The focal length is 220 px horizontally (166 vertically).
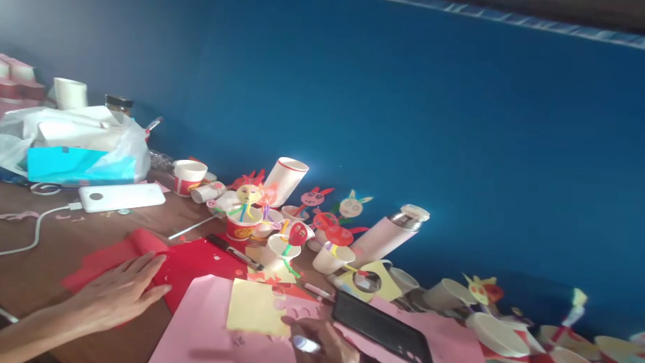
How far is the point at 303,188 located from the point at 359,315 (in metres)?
0.348

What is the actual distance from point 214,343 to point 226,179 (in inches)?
18.79

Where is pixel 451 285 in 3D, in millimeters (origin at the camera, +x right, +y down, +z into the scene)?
(271, 302, 550)

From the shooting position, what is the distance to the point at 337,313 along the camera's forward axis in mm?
372

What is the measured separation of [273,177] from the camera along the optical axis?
1.611ft

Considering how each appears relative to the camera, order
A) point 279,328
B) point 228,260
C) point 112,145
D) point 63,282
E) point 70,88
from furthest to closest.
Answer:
point 70,88 > point 112,145 > point 228,260 > point 279,328 > point 63,282

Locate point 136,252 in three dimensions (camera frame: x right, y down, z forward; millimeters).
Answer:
(-304, 155, 290)

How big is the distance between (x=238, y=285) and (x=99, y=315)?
205 mm

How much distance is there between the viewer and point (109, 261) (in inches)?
10.03

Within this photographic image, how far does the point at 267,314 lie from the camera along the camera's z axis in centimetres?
32.2

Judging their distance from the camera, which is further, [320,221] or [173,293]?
[320,221]

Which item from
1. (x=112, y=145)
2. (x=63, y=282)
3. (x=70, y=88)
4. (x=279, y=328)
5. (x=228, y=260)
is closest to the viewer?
(x=63, y=282)

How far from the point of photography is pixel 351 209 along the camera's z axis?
21.32 inches

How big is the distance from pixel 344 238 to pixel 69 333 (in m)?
0.415

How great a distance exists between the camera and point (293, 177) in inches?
19.49

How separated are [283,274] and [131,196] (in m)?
0.376

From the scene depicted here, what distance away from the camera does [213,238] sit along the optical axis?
40.8 cm

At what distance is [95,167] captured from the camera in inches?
13.42

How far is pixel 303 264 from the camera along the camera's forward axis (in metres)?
0.479

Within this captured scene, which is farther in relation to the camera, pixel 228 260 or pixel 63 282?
pixel 228 260

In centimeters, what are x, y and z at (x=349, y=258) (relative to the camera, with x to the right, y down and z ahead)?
(5.3, 21.2, 47.6)

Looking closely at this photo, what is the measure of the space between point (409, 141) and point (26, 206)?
0.800 m

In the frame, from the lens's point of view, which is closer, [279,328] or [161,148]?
[279,328]
